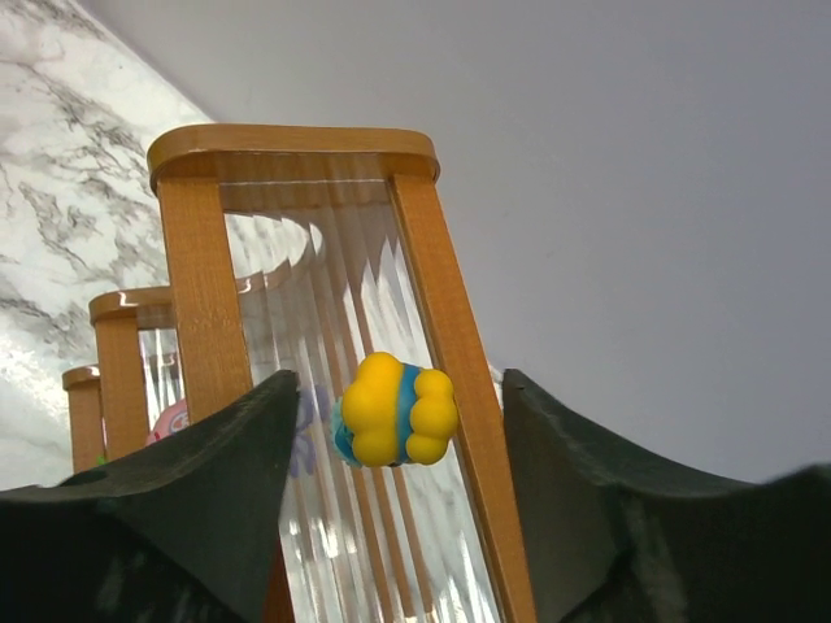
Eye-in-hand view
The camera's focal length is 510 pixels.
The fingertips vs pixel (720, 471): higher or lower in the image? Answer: higher
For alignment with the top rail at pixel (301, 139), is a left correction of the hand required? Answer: yes
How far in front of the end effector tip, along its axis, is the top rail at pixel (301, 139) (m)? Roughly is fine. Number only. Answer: 0.08
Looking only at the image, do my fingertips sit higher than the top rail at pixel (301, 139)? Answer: no
